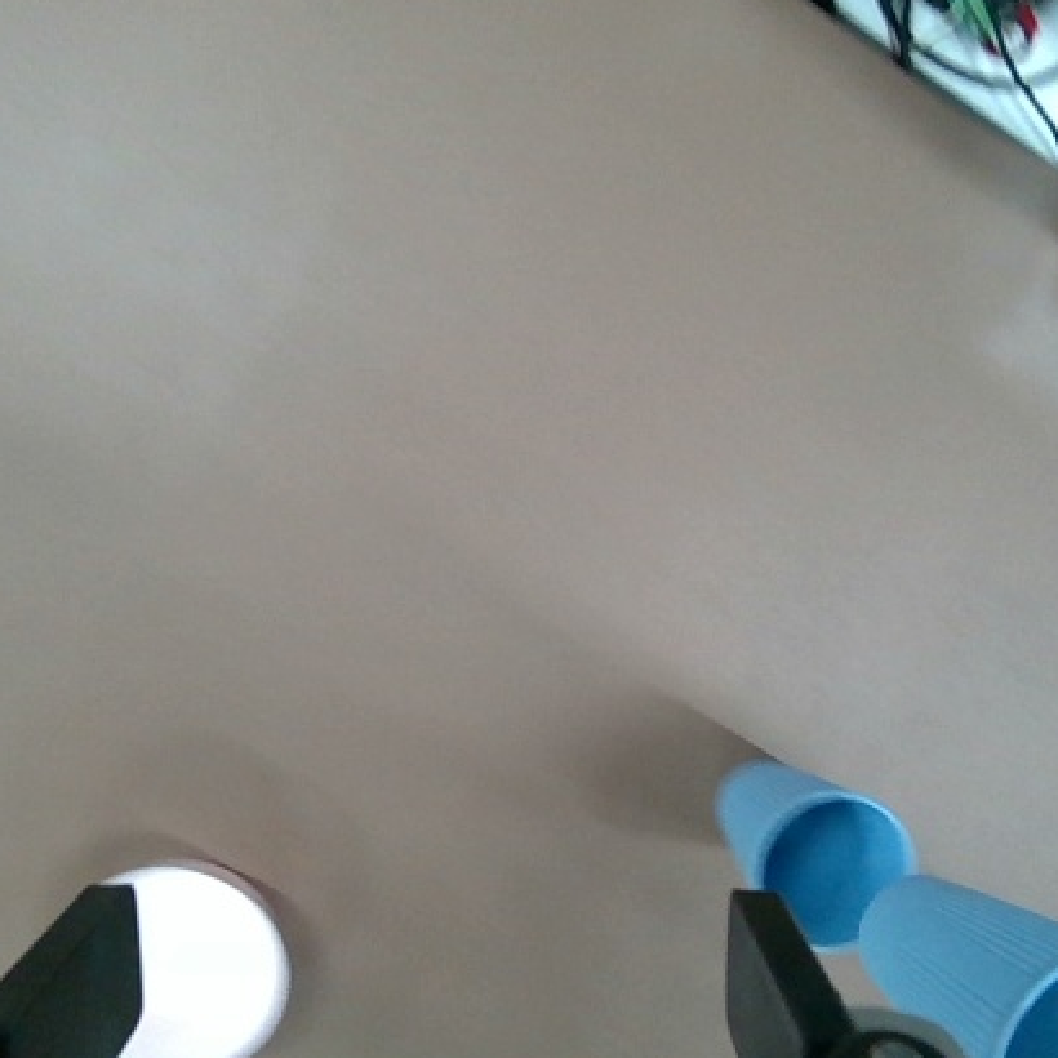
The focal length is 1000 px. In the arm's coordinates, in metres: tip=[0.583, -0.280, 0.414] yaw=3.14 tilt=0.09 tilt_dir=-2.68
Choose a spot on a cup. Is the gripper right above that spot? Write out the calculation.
Cup: pixel (1030, 987)
Spot straight below the gripper: (424, 646)
Offset right in the image ≈ 0.211 m
Offset up in the image ≈ -0.098 m
Image right, in the arm's axes = (cos(yaw), sin(yaw)) = (cos(3.14), sin(3.14)) = (-1.000, 0.002)
Image up, in the arm's axes = (-sin(yaw), cos(yaw)) = (-0.002, -1.000)
Move = offset right * image right + offset up * image up = 0.211 * (-1.000, 0.002) + (-0.098) * (-0.002, -1.000) = (-0.211, 0.098) m
Goal = tip + move = (0.583, -0.280) + (-0.211, 0.098) = (0.372, -0.182) m
Length of the move = sqrt((-0.211)^2 + 0.098^2) = 0.233 m
Lined up (within 0.02 m)? 0.233 >= 0.02, so no
